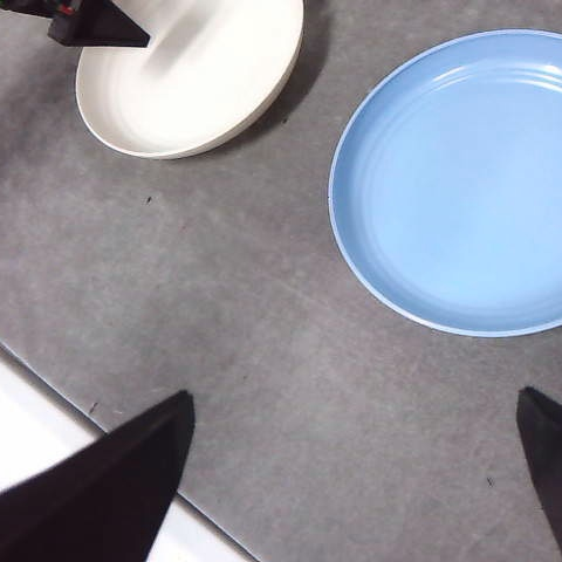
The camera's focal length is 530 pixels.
Measured left/right from the fingertips, the blue plate at (505, 176) sits 3.7 inches to the right.
Measured sideways from the fingers, the position of the pale strip at (19, 422) is 9.4 inches to the left.
Along the gripper's pointing direction, the blue plate at (505, 176) lies ahead of the fingertips by 8.9 inches.
Looking down the gripper's axis, the fingertips are behind the pale strip at (19, 422) by 8.3 inches.
